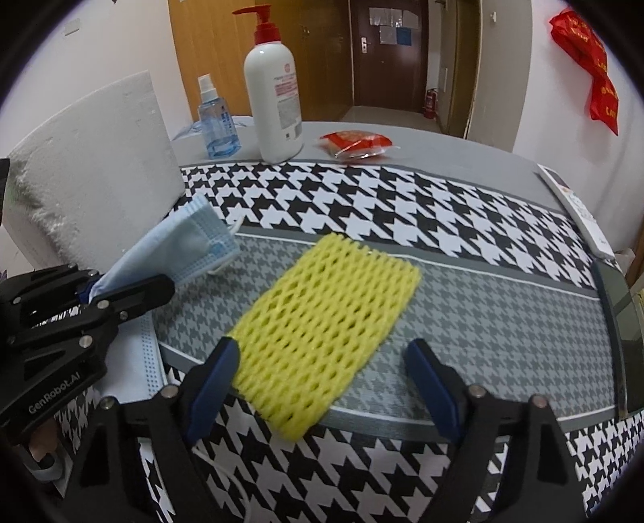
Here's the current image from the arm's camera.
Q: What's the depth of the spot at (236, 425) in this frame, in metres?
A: 0.103 metres
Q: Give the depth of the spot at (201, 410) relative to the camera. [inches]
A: 2.6 inches
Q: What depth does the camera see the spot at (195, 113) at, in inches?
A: 47.2 inches
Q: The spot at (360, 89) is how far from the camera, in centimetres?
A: 280.8 centimetres
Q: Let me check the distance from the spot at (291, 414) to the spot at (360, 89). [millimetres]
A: 3881 millimetres
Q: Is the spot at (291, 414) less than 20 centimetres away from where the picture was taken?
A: yes
